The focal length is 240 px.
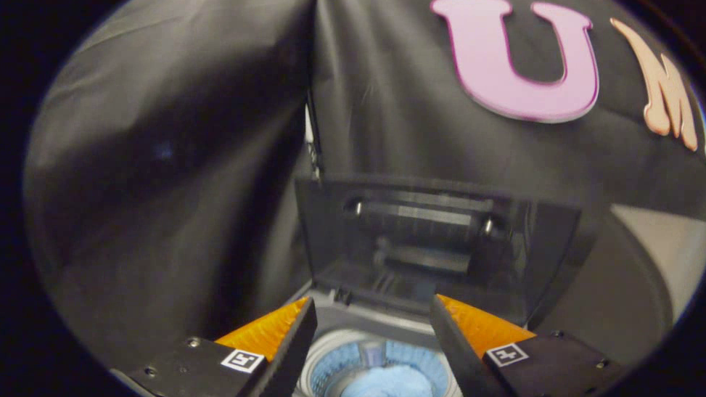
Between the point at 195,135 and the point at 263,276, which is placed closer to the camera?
the point at 195,135

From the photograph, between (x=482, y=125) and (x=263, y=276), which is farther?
(x=263, y=276)

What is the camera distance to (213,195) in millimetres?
360

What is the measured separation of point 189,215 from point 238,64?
0.302 metres

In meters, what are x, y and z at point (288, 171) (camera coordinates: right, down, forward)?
(-0.136, -0.064, 0.483)

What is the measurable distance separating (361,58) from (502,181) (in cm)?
36.1

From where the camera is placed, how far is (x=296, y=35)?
0.360 meters

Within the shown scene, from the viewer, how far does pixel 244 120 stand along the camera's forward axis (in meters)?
0.374

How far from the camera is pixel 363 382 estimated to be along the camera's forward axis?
221mm

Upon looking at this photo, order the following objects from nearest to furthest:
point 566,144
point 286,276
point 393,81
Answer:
point 566,144, point 393,81, point 286,276

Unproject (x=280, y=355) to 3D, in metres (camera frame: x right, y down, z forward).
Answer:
(-0.033, 0.075, 0.076)

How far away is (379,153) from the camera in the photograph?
17.73 inches

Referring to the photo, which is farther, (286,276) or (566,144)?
(286,276)

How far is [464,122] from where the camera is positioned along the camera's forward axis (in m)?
0.345

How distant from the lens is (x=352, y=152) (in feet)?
1.528

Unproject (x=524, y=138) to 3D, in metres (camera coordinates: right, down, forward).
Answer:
(0.272, -0.115, 0.297)

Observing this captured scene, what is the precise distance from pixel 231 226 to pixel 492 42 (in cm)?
57.7

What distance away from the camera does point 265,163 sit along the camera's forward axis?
1.422ft

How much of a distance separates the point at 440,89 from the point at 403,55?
10.1 cm

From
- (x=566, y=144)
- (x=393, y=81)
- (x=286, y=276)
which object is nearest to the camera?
(x=566, y=144)

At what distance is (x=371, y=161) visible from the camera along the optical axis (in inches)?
18.32

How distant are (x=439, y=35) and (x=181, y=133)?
1.508ft

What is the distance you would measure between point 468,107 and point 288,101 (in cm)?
33.7
